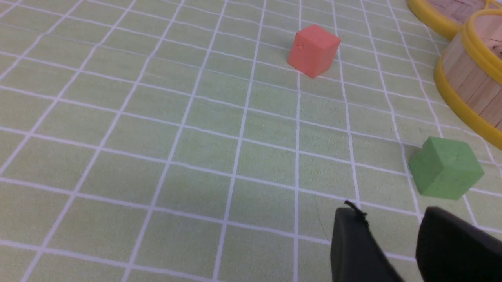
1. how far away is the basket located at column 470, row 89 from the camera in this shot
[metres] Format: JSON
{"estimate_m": 0.373}
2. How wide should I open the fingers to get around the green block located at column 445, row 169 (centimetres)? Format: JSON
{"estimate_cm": 5.7}
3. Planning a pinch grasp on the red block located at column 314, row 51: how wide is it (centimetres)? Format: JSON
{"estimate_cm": 4.9}
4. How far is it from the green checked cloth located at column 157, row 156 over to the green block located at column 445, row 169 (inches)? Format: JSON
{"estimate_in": 8.8}
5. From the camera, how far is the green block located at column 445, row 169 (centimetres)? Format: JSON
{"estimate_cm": 27.8}
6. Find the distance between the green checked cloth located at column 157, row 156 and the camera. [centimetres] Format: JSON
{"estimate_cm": 26.4}
